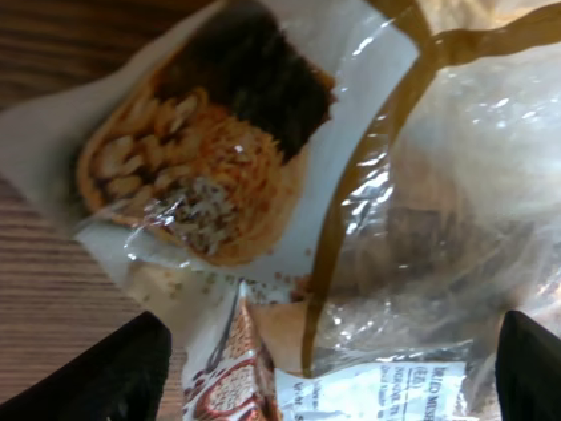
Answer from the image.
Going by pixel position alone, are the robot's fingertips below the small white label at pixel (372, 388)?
no
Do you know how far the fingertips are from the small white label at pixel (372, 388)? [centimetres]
1.5 cm
